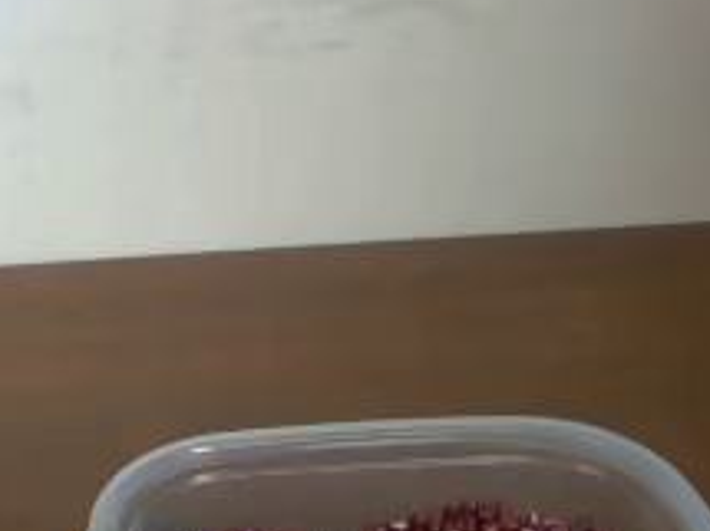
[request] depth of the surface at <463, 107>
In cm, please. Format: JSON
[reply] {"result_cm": 61.6}
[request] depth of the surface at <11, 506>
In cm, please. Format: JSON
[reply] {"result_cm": 40.0}
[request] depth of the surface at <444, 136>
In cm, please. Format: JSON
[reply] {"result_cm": 62.1}
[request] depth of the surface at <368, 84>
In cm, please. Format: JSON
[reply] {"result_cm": 60.2}
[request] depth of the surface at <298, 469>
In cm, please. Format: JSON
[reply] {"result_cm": 31.2}
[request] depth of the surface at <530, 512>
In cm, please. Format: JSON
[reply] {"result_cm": 31.8}
